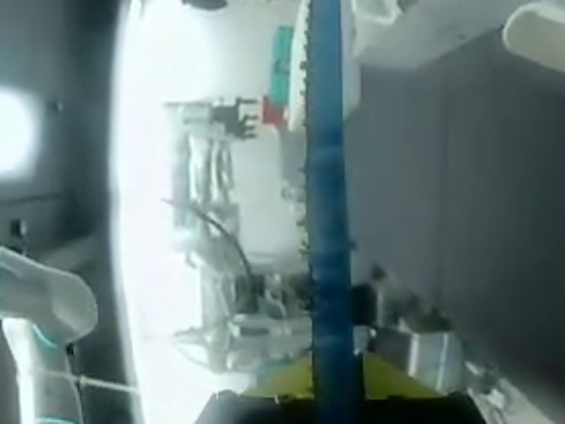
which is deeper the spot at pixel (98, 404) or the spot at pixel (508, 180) the spot at pixel (98, 404)
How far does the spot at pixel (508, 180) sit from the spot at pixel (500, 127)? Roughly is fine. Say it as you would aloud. six centimetres
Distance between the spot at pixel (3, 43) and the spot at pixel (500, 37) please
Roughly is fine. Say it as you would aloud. three hundred eighty centimetres
